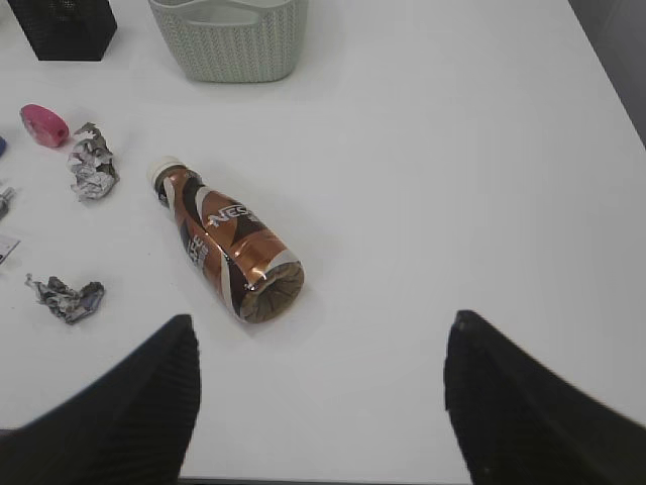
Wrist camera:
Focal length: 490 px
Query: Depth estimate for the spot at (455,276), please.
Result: around 0.388 meters
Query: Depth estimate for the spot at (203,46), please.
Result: around 0.486 meters
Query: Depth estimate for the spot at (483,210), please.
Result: around 0.428 meters
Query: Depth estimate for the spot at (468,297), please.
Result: around 0.376 meters
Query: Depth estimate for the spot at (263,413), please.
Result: around 0.326 meters
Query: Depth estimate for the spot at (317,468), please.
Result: around 0.306 meters
